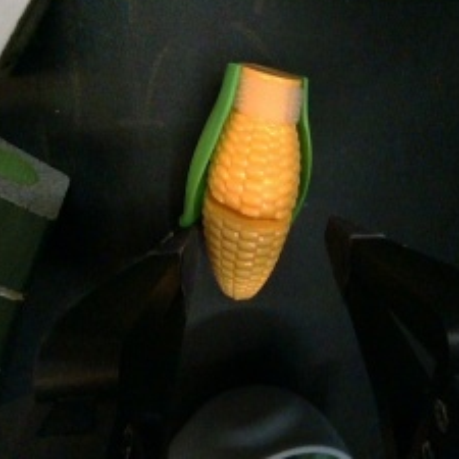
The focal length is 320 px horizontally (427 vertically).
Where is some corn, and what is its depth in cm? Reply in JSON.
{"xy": [253, 186], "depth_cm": 12.2}
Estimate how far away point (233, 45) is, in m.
0.140
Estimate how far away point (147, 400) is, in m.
0.101
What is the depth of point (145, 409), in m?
0.100
